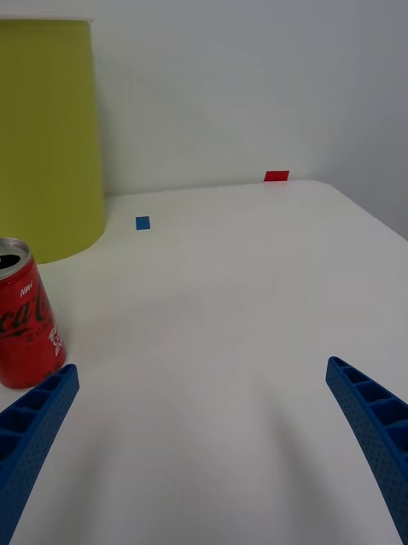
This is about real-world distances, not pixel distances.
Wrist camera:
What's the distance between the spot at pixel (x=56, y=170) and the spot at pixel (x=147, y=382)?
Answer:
approx 230 mm
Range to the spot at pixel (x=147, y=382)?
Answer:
Estimated at 258 mm.
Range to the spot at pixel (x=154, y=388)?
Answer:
It's 254 mm away.
